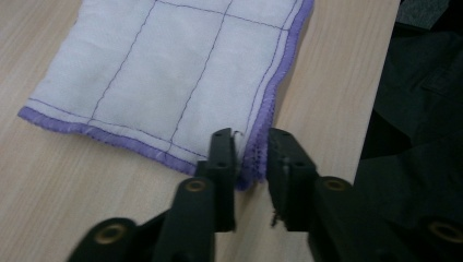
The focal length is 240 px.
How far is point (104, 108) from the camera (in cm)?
13.2
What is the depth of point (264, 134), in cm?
10.7
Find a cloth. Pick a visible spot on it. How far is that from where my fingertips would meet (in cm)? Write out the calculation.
Where the fingertips would meet: at (251, 146), depth ~ 11.4 cm
Cloth: at (169, 68), depth ~ 13.7 cm
Ahead = object depth - fingertip depth = 13.7 - 11.4 = 2.3 cm
Right of the fingertips ~ -4.5 cm
Down from the fingertips ~ -4.4 cm
Total distance = sqrt(ahead**2 + right**2 + down**2) = sqrt(2.3**2 + (-4.5)**2 + (-4.4)**2) = 6.7 cm
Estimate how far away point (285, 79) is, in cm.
13.5
